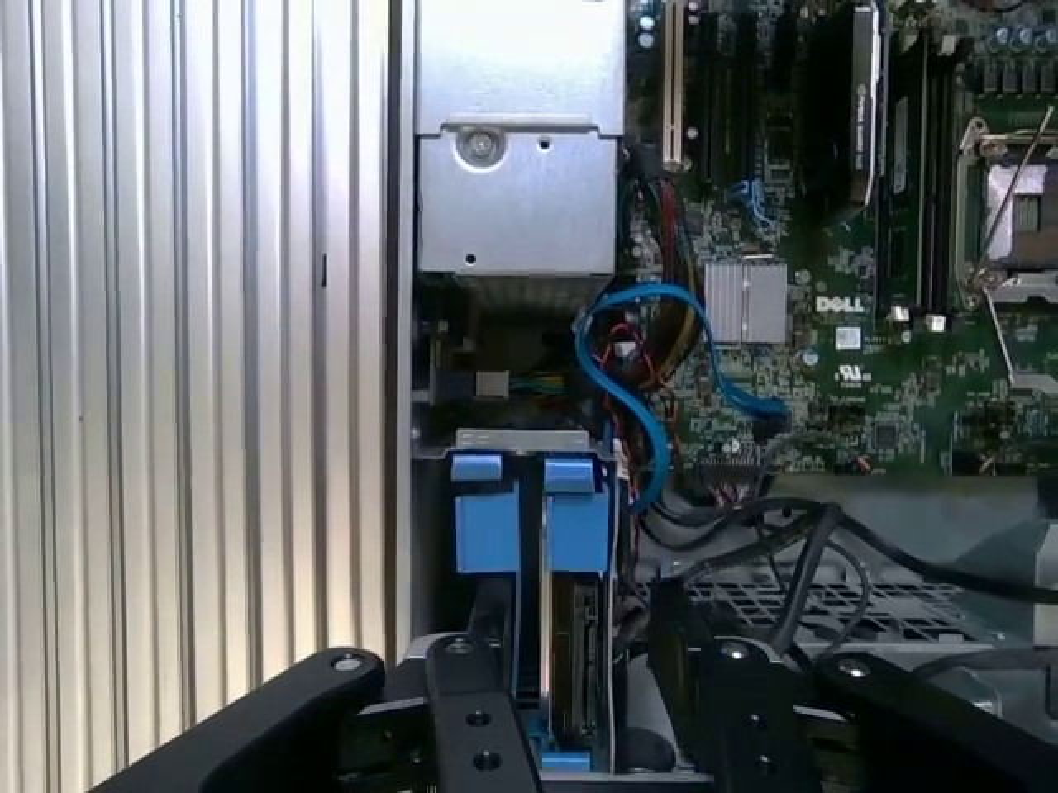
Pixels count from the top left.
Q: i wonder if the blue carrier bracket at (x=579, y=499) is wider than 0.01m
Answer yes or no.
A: Yes
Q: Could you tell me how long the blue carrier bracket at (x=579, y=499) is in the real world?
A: Approx. 0.038m
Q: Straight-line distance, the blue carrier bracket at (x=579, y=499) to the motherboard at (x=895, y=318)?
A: Approx. 0.227m
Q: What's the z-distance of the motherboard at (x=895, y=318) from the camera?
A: Approx. 0.340m
